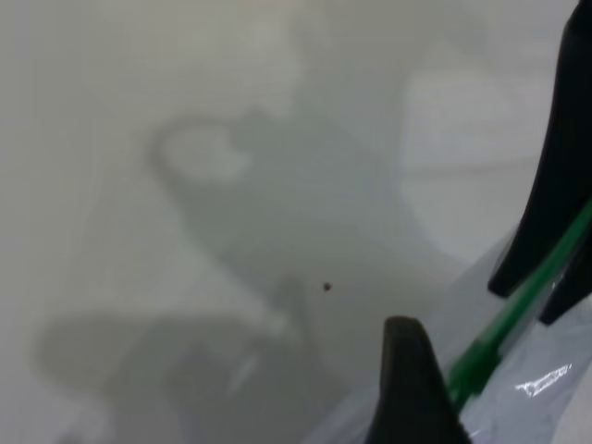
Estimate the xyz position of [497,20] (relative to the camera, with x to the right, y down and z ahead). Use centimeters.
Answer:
(12.9, -13.8, 38.0)

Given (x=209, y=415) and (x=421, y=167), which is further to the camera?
(x=421, y=167)

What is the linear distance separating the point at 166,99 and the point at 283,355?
0.494 ft

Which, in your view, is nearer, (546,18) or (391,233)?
(391,233)

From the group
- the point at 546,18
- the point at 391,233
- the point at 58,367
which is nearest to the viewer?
the point at 58,367

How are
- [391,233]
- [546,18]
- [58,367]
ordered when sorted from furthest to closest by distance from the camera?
[546,18] > [391,233] > [58,367]

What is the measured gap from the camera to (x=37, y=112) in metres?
0.289

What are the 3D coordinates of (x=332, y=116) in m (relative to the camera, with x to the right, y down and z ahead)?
(0.018, -0.066, 0.332)

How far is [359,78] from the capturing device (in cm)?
34.3

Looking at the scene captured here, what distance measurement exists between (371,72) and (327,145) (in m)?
0.058

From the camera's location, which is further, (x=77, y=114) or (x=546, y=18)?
(x=546, y=18)

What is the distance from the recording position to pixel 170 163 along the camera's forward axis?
0.299m

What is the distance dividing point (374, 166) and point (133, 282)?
0.149 m

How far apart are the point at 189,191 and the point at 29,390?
120mm

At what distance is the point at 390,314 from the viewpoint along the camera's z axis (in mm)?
310

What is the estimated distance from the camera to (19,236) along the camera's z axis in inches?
10.73

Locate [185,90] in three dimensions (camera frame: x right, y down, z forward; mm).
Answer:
(-64, -76, 312)

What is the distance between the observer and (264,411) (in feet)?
0.922

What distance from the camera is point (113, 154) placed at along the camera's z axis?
29.3cm

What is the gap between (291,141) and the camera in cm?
32.1

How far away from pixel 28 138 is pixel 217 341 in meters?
0.139

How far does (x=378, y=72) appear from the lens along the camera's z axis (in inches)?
13.67

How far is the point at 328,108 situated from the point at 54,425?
0.711 feet
